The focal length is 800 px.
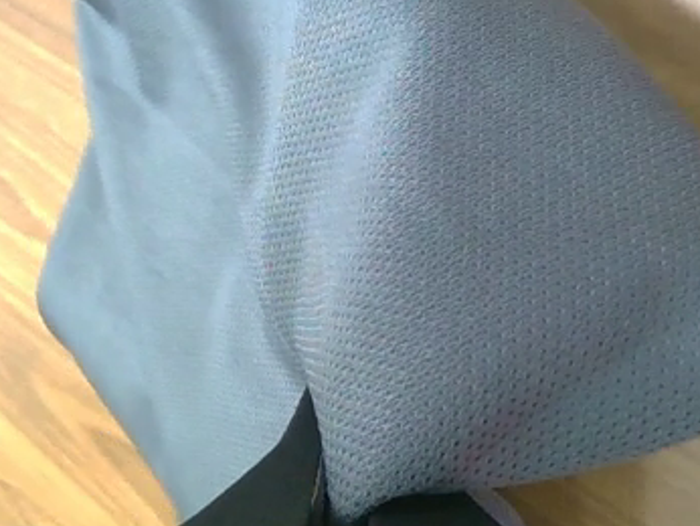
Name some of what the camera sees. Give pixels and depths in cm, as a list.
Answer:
- cloth (407,205): 10.2 cm

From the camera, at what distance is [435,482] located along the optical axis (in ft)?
0.29

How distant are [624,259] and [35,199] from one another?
256 millimetres

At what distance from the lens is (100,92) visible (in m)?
0.23

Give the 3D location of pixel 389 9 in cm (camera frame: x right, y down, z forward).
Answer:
(0.6, -3.7, 11.8)

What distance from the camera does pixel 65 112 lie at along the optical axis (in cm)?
28.5

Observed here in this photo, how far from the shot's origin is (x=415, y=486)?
9.0cm

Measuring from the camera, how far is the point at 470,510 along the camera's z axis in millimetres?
84

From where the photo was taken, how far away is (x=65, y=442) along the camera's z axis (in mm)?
324

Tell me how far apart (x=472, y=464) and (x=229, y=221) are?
0.397 feet

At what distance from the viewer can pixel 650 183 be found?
0.346ft

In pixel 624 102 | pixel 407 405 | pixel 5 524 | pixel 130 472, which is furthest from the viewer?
pixel 5 524

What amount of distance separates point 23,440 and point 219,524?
0.29 metres

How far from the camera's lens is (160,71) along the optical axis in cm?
20.4

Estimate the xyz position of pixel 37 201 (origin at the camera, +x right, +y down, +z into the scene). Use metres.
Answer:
(-0.117, -0.023, 0.304)

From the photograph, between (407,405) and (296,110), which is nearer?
(407,405)

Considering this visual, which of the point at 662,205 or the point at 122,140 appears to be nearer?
the point at 662,205

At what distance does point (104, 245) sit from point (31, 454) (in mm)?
143
